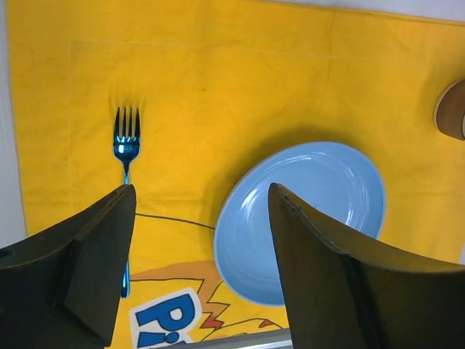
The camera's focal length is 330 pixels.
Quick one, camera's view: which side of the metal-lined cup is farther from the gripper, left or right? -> Right
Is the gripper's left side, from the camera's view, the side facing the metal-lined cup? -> No
